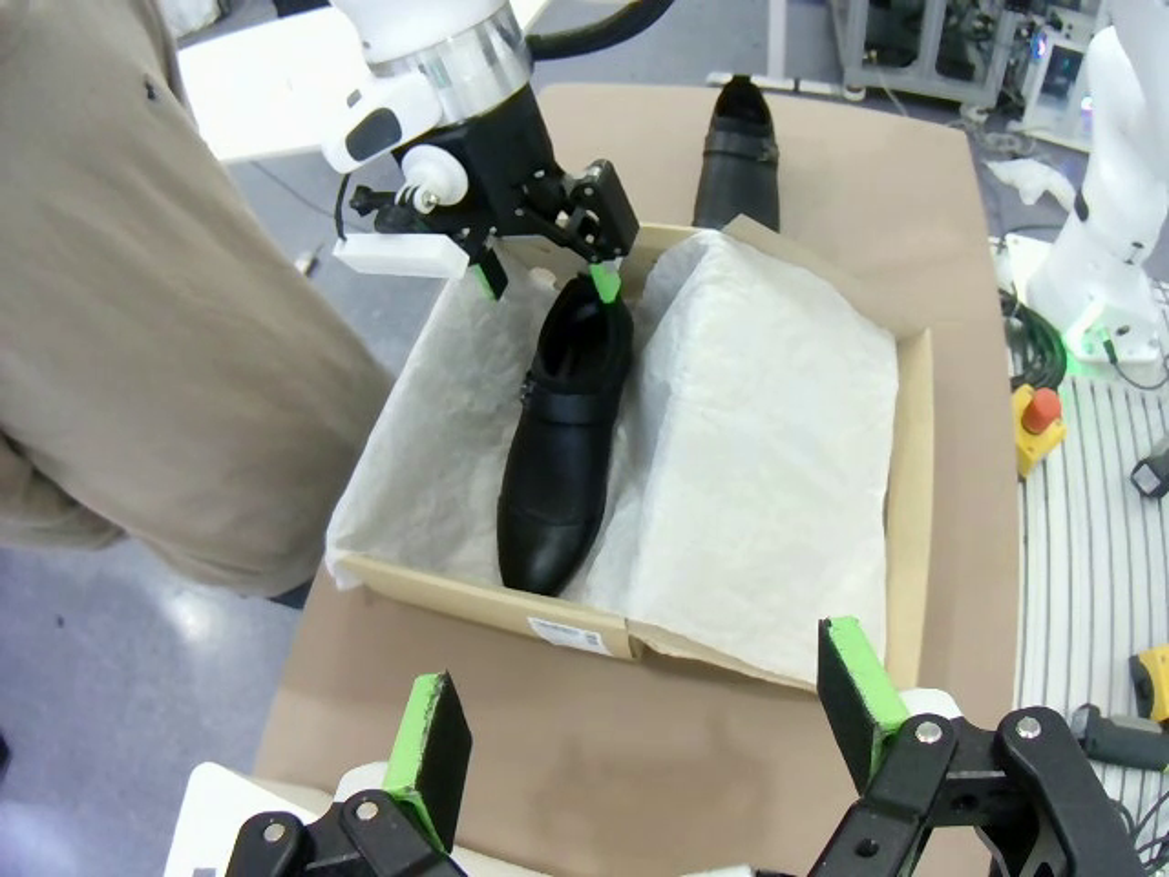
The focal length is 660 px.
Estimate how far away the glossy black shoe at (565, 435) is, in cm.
52.1
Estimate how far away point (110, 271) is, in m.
0.372
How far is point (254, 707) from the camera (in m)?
1.447
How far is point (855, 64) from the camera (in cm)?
195.3
